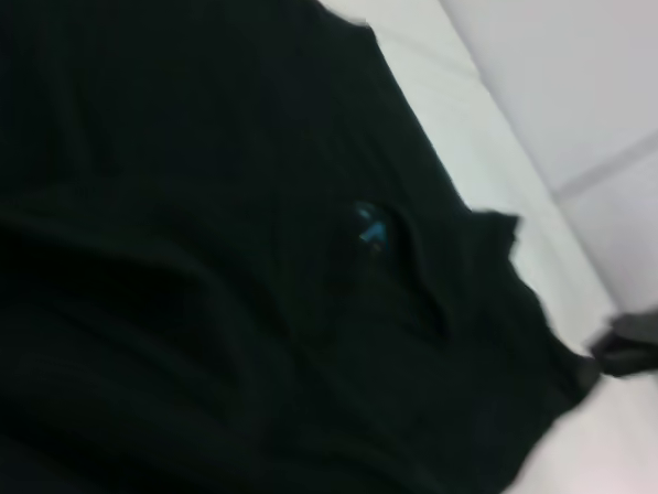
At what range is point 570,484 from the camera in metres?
0.458

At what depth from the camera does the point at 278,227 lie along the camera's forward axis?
13.60 inches

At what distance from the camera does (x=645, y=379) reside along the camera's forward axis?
75.9cm

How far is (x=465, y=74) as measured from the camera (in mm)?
873

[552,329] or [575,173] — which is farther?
[575,173]

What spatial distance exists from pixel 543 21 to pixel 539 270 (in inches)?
15.91

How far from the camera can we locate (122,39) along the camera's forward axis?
33.1 cm

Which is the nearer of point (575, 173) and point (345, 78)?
point (345, 78)

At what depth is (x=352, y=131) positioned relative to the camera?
483 mm

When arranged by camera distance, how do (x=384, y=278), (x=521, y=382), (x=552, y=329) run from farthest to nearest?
(x=552, y=329)
(x=521, y=382)
(x=384, y=278)

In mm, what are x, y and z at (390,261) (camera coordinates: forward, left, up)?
(423, -39, -9)

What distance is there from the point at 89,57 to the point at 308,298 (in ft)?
0.493

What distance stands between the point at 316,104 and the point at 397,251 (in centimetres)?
11.8

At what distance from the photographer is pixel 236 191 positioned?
13.12 inches

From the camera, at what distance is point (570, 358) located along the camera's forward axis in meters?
0.552

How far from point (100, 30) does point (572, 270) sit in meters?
0.609

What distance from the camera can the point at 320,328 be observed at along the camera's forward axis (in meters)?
0.331

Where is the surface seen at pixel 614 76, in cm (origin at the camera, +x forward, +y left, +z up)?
(85.8, -35.8, 21.4)

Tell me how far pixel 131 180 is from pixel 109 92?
0.050m

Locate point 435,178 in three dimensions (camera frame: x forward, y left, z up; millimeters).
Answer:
(562, -89, 58)

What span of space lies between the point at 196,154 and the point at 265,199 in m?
0.043

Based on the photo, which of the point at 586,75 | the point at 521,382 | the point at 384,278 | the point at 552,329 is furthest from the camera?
the point at 586,75
